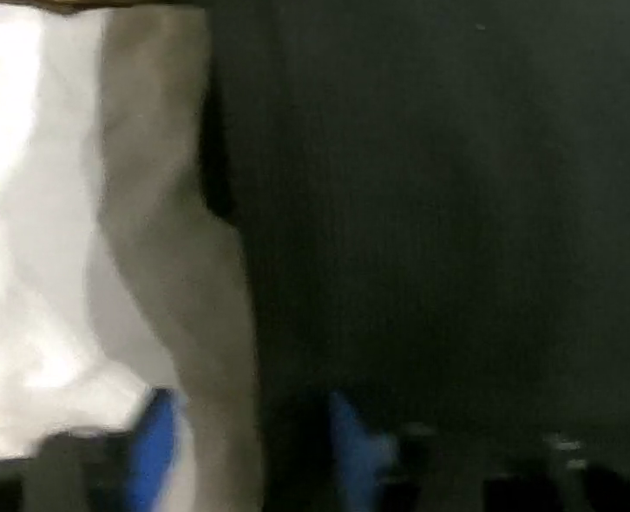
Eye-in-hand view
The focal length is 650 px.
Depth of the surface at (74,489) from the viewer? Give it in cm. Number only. 7.9
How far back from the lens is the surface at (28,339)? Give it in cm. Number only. 19.1
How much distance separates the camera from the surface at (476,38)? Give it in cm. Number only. 18.4
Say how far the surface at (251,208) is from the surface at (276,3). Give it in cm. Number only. 6.6
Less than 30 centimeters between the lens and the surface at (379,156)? Yes
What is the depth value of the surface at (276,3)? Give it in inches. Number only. 7.1
